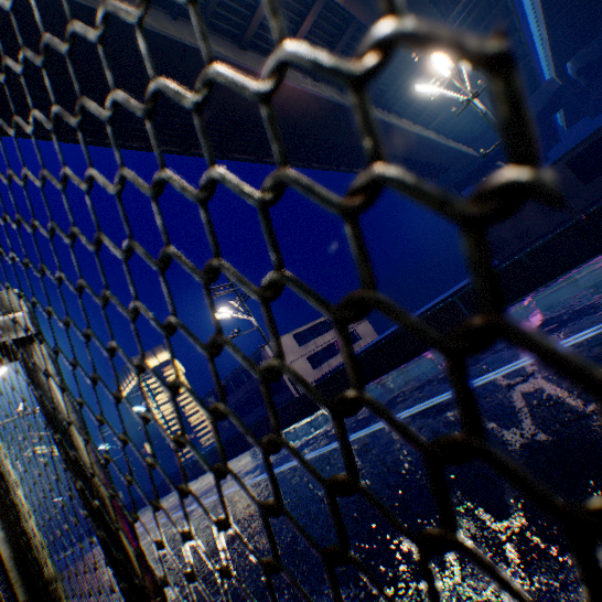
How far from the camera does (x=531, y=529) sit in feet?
8.89

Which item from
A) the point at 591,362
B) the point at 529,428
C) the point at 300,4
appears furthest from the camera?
the point at 300,4

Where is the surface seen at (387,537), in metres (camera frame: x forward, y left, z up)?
(3.86, -0.94, -2.54)

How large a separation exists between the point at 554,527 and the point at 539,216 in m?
22.6

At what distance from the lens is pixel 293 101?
628 inches

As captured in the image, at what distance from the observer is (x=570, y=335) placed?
607 centimetres

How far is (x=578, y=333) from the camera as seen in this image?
19.5 ft

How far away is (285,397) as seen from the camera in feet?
121

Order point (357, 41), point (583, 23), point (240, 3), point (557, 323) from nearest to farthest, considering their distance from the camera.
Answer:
1. point (557, 323)
2. point (240, 3)
3. point (357, 41)
4. point (583, 23)

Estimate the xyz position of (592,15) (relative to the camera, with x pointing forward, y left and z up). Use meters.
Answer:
(32.20, -27.50, 26.88)

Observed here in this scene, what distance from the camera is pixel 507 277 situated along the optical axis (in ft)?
42.3

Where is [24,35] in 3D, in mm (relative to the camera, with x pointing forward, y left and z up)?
(8635, 6813, 6555)

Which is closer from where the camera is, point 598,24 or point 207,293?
point 207,293

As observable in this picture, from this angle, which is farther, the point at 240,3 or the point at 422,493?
the point at 240,3

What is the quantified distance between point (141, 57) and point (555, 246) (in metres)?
14.6

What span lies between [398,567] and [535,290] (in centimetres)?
1202

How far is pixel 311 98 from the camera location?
1642cm

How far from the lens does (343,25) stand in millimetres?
15717

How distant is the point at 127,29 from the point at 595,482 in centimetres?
1344

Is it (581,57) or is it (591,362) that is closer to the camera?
(591,362)

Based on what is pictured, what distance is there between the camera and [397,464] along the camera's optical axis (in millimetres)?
5568

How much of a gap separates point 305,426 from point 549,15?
36952mm

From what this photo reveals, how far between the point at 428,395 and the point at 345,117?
1660 cm
